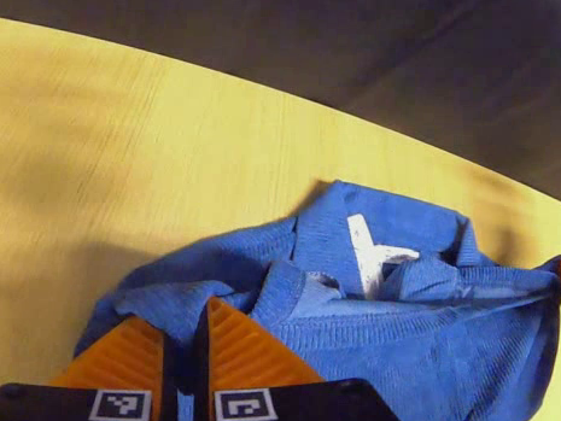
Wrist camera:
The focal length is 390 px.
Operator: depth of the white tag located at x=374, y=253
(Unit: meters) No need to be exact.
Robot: 0.33 m
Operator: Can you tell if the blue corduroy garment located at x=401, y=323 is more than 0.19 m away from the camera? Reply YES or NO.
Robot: YES
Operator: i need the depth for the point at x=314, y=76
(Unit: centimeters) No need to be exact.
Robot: 34 cm
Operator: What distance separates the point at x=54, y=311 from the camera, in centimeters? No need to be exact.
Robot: 22 cm
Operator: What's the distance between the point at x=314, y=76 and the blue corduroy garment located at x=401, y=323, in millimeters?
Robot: 255 mm
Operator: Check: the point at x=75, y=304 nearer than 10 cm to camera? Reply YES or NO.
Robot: NO
